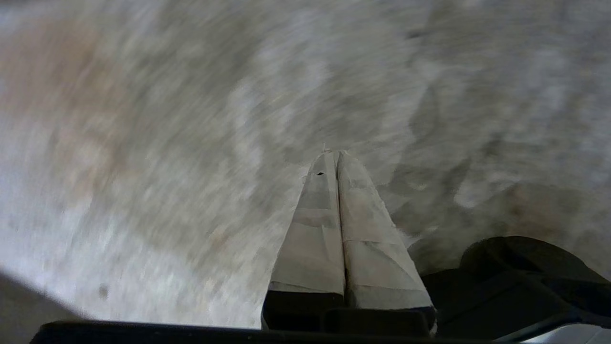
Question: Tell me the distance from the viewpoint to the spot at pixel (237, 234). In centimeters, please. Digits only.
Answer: 51.3

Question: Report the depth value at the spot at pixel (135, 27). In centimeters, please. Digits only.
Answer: 42.9

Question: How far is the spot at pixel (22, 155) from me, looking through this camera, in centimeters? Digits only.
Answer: 48.8

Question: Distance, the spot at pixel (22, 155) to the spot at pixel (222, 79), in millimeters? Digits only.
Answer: 347

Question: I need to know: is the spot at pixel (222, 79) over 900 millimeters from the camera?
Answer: No.

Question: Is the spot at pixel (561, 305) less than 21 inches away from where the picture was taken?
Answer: Yes.

